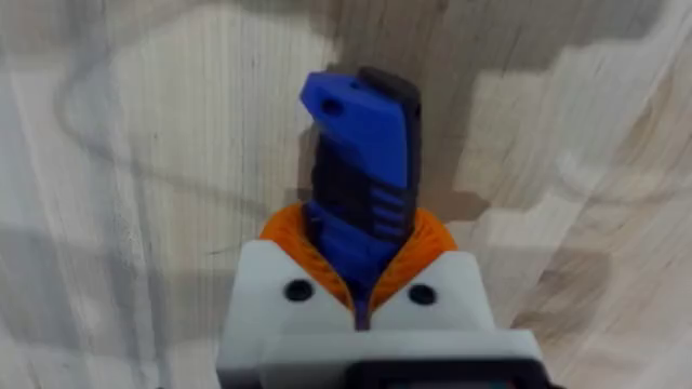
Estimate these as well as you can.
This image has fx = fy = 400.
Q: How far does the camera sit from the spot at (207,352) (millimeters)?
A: 283
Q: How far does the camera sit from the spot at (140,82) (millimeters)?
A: 186
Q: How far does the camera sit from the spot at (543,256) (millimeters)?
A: 211
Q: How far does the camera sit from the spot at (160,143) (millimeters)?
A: 201
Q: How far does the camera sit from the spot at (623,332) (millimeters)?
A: 233
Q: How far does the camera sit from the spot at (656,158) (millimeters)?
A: 178
